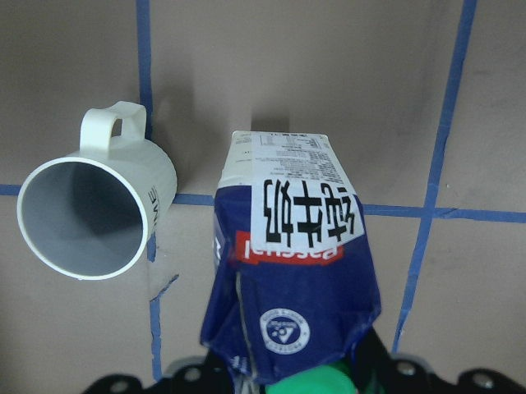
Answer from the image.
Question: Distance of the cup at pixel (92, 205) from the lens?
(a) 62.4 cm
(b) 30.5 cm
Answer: b

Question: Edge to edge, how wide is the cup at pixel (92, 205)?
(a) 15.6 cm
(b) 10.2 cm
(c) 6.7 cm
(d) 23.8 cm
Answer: c

